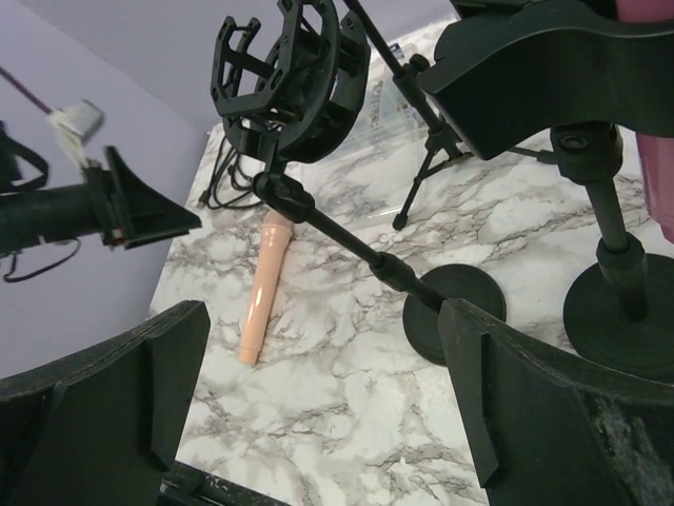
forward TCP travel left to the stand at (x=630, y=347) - 7.0 cm
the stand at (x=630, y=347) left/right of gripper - Right
